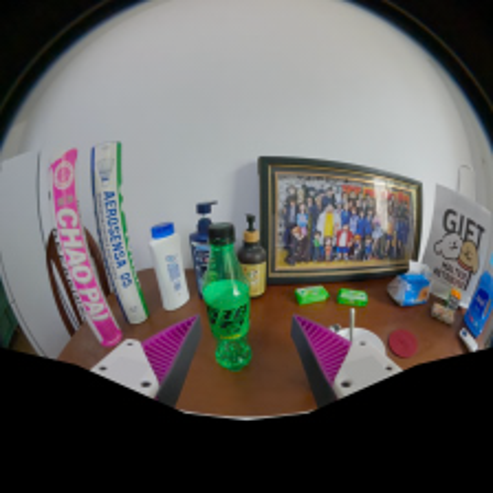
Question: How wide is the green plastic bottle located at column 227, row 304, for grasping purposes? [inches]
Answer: 2.3 in.

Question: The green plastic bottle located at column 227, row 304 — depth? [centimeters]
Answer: 22.2 cm.

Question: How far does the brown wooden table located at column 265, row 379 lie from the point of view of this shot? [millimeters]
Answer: 263 mm.

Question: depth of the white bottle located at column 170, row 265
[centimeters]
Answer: 40.4 cm.

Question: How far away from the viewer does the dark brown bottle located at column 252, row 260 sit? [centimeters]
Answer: 44.4 cm.

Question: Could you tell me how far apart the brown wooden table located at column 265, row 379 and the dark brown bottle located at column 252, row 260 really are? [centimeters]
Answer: 26.2 cm.

